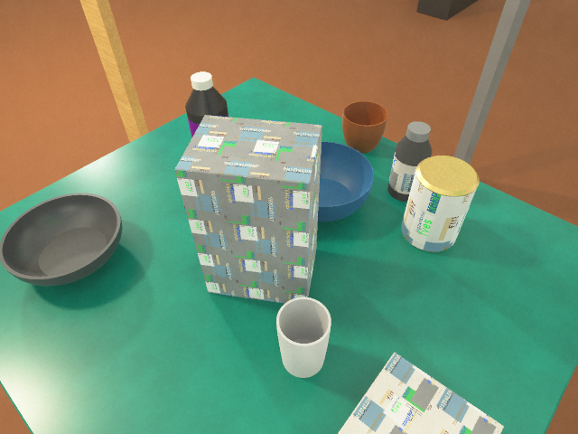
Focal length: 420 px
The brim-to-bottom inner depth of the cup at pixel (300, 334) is 76 mm.
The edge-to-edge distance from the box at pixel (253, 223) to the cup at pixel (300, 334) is 38 mm.
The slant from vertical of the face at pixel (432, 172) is 90 deg.
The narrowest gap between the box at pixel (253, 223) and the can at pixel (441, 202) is 122 mm.
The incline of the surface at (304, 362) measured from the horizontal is 87 deg.
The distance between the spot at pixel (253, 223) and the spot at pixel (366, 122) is 398 mm.
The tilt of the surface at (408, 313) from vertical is 90 deg.
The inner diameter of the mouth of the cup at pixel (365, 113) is 70 mm.
